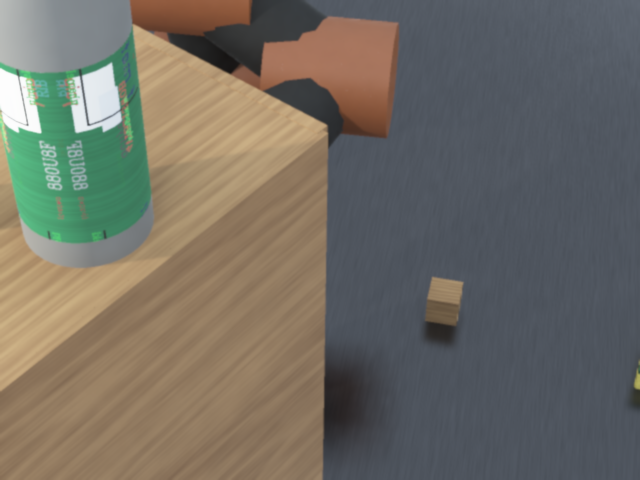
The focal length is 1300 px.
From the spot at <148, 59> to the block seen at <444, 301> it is 60.7 centimeters.
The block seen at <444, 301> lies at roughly 121.9 centimeters from the camera.
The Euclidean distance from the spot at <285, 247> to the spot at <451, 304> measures 59.2 centimeters.
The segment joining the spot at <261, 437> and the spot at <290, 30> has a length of 47.2 centimeters.
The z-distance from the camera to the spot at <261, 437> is 72.6 centimeters.
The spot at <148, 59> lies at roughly 66.8 centimeters from the camera.
